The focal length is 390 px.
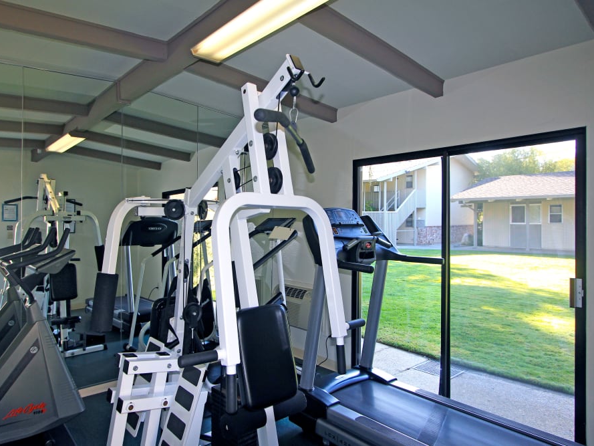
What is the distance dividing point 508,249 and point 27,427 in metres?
3.58

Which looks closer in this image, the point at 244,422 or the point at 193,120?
the point at 244,422

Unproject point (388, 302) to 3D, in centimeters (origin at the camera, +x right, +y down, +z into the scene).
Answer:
(89, 78, 384)

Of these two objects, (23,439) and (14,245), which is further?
(14,245)

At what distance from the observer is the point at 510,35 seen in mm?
2539

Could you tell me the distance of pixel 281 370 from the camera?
157 centimetres

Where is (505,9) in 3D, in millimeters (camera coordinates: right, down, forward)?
(1175, -1204, 2249)

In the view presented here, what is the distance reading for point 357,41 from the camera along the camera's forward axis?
2544 millimetres

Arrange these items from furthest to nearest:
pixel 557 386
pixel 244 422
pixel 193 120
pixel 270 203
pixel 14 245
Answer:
pixel 193 120, pixel 14 245, pixel 557 386, pixel 244 422, pixel 270 203

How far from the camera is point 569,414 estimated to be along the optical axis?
272 cm

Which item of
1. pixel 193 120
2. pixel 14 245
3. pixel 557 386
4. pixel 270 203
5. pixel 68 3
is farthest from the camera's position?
pixel 193 120

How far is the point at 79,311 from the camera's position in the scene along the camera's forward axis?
15.5 feet

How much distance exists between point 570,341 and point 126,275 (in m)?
4.06

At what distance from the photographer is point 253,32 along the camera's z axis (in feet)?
7.75

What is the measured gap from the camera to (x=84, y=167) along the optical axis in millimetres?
3963

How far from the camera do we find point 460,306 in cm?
329

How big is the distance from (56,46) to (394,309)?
3638mm

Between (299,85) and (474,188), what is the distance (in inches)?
67.4

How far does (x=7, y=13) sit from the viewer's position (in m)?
2.33

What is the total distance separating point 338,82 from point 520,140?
1.51 m

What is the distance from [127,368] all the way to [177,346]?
0.35 meters

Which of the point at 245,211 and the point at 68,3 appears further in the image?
the point at 68,3

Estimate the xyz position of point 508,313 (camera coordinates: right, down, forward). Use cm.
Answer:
(161, 69, 303)
